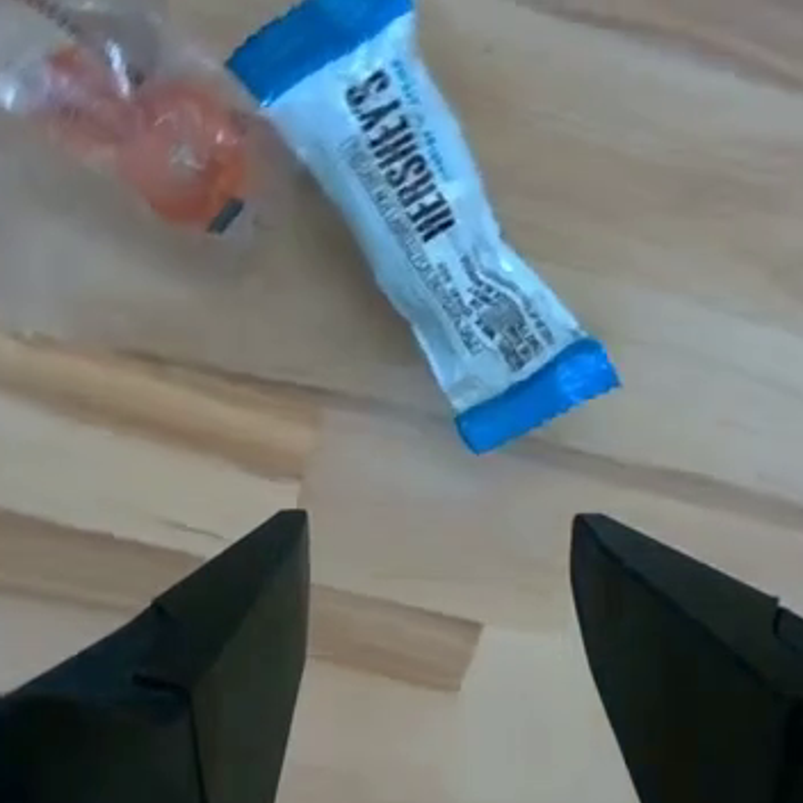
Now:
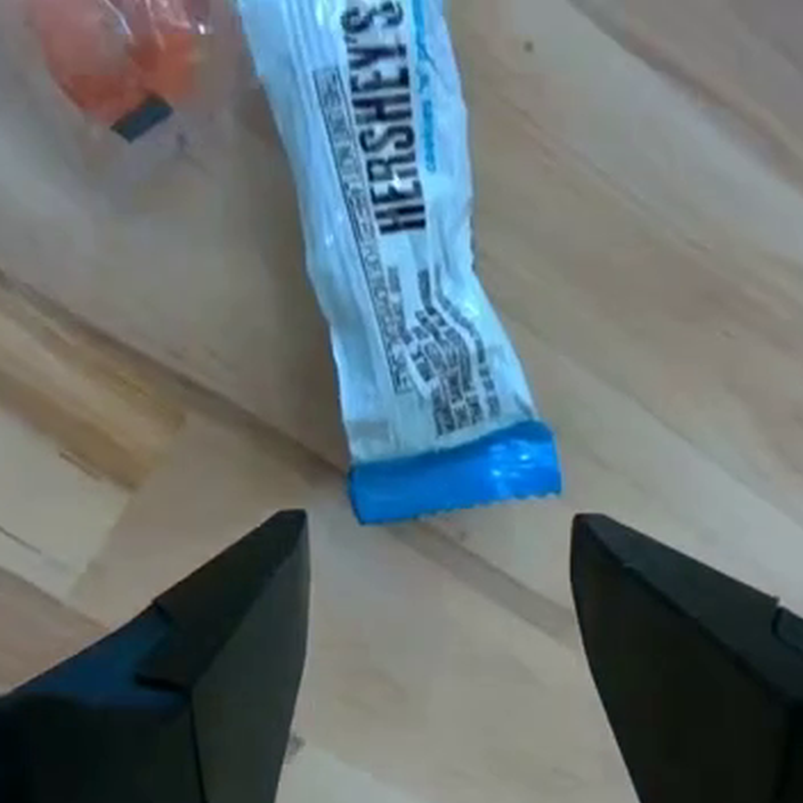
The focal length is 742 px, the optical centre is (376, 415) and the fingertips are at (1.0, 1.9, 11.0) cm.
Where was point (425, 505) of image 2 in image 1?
[520, 426]
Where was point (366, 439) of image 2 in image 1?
[462, 393]
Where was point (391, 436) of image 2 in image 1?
[480, 385]
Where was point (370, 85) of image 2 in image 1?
[382, 137]
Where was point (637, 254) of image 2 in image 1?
[626, 176]
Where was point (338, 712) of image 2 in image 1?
[504, 598]
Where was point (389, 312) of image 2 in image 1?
[449, 298]
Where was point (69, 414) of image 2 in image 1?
[236, 439]
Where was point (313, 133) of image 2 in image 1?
[353, 189]
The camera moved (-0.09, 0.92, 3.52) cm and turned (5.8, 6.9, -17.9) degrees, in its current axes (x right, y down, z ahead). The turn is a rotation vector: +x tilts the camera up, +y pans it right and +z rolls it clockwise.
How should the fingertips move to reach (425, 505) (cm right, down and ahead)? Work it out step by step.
Match in image 1: (520, 426)
Lens distortion: small
Without the rotation = (520, 426) rotated by (-5.8, -6.9, 17.9) degrees = (409, 529)
Shift in y = 529 - 505 = 24 px
Pixels from centre = 529 - 415 = 114 px
Depth = (focal length × move down - pixels from centre × move ahead) / shift = (742 × 0.92 - 114 × 3.52) / 24 = (682.64 - 401.28) / 24 = 281.36 / 24 = 11.7 cm
Right of the camera = (x - centre x) × depth / focal length = (425 - 376) × 11.7 / 742 = 0.8 cm
Down from the camera = (y - centre y) × depth / focal length = (505 - 415) × 11.7 / 742 = 1.4 cm
Offset = (right, down, depth) - fingertips = (0.8, 1.4, 11.7) - (1.0, 1.9, 11.0) = (-0.2, -0.5, 0.7) cm
Between the fingers? maybe
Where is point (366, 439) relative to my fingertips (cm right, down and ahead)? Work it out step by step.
Match in image 1: (462, 393)
Lens distortion: small
Without the rotation = (462, 393) rotated by (-5.8, -6.9, 17.9) degrees = (365, 481)
Shift in y = 481 - 439 = 42 px
Pixels from centre = 481 - 415 = 66 px
Depth = (focal length × move down - pixels from centre × move ahead) / shift = (742 × 0.92 - 66 × 3.52) / 42 = (682.64 - 232.32) / 42 = 450.32 / 42 = 10.7 cm
Right of the camera = (x - centre x) × depth / focal length = (366 - 376) × 10.7 / 742 = -0.1 cm
Down from the camera = (y - centre y) × depth / focal length = (439 - 415) × 10.7 / 742 = 0.3 cm
Offset = (right, down, depth) - fingertips = (-0.1, 0.3, 10.7) - (1.0, 1.9, 11.0) = (-1.1, -1.6, -0.3) cm
Between the fingers? maybe
